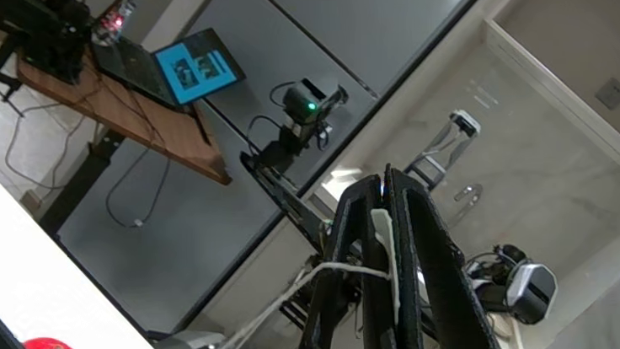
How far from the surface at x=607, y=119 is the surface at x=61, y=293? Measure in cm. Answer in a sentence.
The surface at x=61, y=293 and the surface at x=607, y=119 sit about 193.4 cm from each other.
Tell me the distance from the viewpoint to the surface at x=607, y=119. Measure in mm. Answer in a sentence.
Looking through the camera, the surface at x=607, y=119 is about 1926 mm away.
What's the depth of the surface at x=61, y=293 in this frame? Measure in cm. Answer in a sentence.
The z-distance from the camera to the surface at x=61, y=293 is 56.5 cm.
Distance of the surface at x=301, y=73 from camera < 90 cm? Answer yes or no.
no
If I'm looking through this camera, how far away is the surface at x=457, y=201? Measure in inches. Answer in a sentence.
In camera coordinates, the surface at x=457, y=201 has a depth of 80.2 in.
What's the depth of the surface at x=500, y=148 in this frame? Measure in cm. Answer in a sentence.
The surface at x=500, y=148 is at a depth of 200.7 cm.
